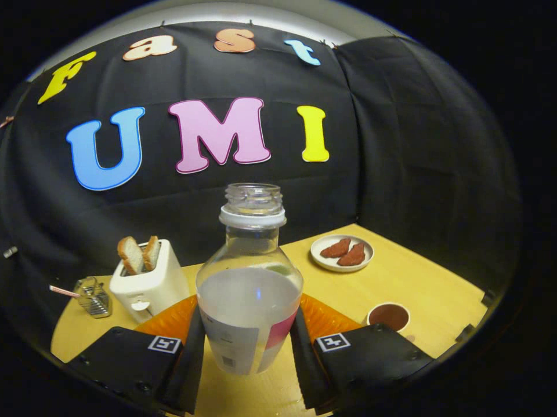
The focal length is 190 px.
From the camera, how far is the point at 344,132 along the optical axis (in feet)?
2.983

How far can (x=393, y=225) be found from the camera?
3.188 feet

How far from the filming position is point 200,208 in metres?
0.603

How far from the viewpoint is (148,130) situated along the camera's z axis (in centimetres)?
45.9

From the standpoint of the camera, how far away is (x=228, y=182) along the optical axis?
63.7 cm

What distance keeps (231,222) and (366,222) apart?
116.5 centimetres

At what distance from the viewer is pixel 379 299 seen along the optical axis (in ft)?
1.149

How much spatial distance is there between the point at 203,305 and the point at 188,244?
1.937 feet

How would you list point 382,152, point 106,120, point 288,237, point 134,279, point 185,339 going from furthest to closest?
point 382,152 > point 288,237 > point 106,120 > point 134,279 > point 185,339

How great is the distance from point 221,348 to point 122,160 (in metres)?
0.639

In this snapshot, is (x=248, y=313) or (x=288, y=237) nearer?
(x=248, y=313)

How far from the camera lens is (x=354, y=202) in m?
1.058

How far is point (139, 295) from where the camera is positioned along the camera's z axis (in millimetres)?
208

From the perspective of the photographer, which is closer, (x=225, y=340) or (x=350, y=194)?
(x=225, y=340)

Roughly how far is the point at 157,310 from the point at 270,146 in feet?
2.251

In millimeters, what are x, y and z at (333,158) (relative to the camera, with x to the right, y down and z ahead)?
(278, -284, 892)

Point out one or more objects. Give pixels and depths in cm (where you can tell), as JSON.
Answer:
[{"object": "wooden table", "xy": [418, 278]}, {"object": "white plate", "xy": [343, 253], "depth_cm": 54.9}, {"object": "small metal wire basket", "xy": [95, 297]}, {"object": "white toaster", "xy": [149, 283], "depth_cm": 22.3}, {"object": "clear plastic bottle", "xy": [250, 289]}, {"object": "small cup", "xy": [387, 317], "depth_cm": 23.6}]

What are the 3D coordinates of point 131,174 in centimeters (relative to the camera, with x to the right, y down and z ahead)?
(-45.5, -13.4, 45.9)
